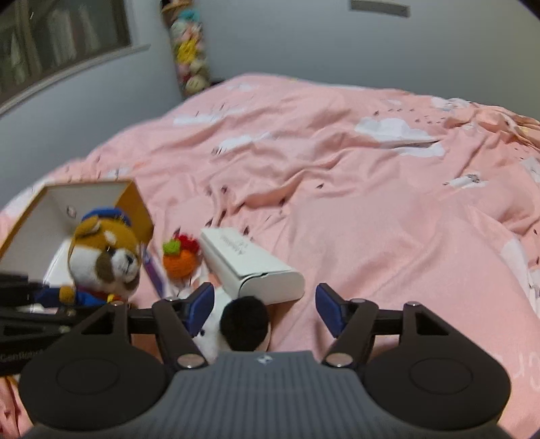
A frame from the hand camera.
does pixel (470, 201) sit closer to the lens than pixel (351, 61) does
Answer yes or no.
yes
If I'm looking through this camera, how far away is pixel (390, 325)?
8.0 cm
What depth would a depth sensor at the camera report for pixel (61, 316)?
10.4 cm
